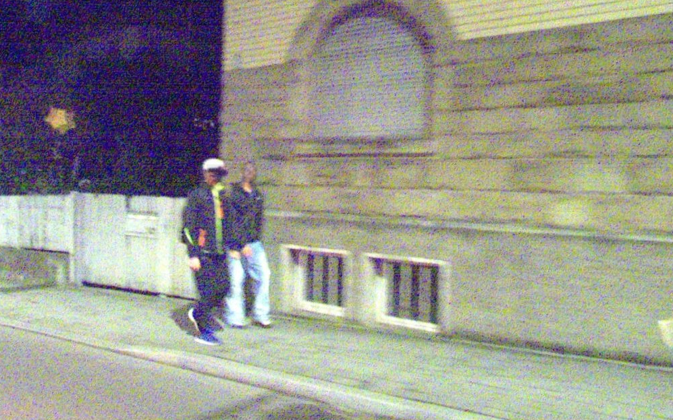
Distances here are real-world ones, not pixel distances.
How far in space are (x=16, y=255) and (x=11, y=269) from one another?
30 cm

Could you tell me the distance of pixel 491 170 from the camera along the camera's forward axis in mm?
6554

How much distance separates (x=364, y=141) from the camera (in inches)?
290

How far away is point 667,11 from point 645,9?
0.17 meters

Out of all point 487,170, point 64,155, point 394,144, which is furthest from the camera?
point 64,155

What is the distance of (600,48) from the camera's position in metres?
5.94

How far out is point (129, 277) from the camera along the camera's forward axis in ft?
33.2

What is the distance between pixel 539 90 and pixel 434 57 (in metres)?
1.16

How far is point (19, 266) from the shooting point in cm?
1176

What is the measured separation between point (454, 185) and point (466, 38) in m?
1.43

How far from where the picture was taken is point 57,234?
11181mm

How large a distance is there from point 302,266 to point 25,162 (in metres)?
8.14

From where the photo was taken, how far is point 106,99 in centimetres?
2122

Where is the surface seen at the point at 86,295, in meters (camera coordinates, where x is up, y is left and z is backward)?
(-1.30, 3.90, -10.25)

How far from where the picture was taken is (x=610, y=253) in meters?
5.89

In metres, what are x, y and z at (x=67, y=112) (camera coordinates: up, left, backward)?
(2.21, 6.26, -15.22)

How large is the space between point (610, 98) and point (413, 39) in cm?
221

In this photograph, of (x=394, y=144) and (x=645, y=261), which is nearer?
(x=645, y=261)

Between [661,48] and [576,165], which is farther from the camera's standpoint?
[576,165]

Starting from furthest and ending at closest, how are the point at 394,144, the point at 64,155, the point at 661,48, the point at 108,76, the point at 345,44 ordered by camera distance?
the point at 108,76 → the point at 64,155 → the point at 345,44 → the point at 394,144 → the point at 661,48

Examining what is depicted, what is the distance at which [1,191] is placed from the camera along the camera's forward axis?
1328 cm

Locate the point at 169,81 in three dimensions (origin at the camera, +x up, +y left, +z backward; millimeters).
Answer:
(4136, 5521, -21857)

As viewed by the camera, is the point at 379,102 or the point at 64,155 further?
the point at 64,155
